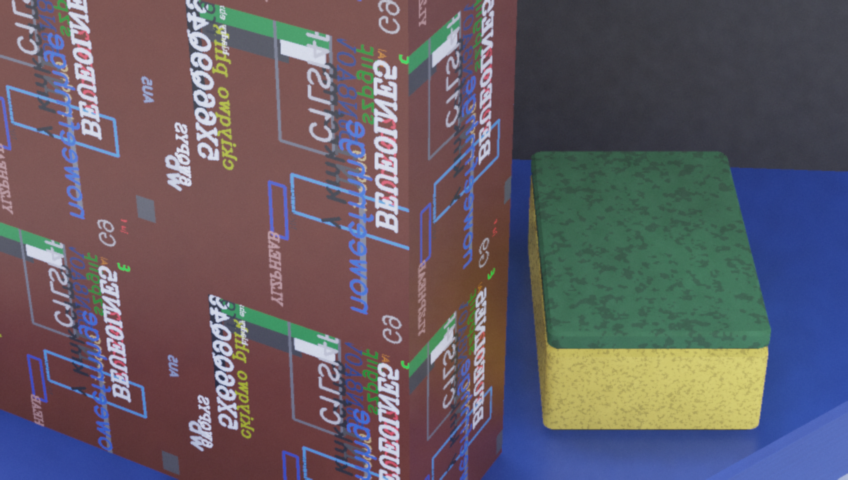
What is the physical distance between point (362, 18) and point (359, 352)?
9.0cm

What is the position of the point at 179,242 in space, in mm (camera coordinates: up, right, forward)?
(-1, -60, 465)

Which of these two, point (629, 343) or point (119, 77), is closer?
point (119, 77)

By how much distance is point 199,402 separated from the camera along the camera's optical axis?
0.49 m

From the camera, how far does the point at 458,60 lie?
1.389ft

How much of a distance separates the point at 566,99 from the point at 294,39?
233 mm

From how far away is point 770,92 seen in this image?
62.7 cm

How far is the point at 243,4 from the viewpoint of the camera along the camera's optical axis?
0.41 m

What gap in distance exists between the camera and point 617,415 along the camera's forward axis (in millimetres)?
526

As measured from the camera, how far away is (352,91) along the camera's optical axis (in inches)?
16.23

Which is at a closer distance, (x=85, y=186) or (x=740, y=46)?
(x=85, y=186)

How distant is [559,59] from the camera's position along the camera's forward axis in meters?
0.62

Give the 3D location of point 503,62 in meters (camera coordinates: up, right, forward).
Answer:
(0.042, 0.019, 0.447)

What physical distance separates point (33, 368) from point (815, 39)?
271 millimetres

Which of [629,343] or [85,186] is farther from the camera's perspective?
[629,343]

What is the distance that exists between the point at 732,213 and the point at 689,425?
0.224 feet

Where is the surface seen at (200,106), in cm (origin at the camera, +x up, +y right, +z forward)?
(3.1, -5.1, 43.7)

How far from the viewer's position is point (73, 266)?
19.26 inches

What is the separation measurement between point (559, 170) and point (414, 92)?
0.17 meters

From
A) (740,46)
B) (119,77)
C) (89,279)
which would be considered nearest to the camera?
(119,77)

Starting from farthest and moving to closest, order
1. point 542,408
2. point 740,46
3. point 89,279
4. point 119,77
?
1. point 740,46
2. point 542,408
3. point 89,279
4. point 119,77

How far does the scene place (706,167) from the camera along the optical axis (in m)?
0.58

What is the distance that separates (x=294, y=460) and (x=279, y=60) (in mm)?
117
